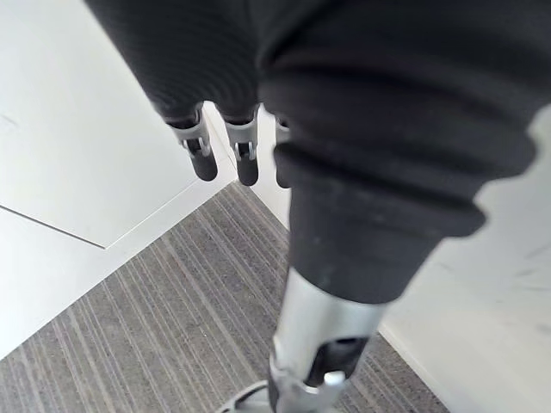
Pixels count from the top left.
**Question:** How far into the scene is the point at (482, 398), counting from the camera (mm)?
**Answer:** approximately 348 millimeters

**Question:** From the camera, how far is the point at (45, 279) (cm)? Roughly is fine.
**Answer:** approximately 54 centimeters

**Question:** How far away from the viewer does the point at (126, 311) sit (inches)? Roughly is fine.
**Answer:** approximately 24 inches

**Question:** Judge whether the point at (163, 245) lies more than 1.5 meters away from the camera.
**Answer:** no

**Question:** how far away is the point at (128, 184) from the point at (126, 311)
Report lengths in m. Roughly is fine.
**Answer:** approximately 0.31 meters

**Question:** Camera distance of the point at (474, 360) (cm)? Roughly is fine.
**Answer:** approximately 29 centimeters

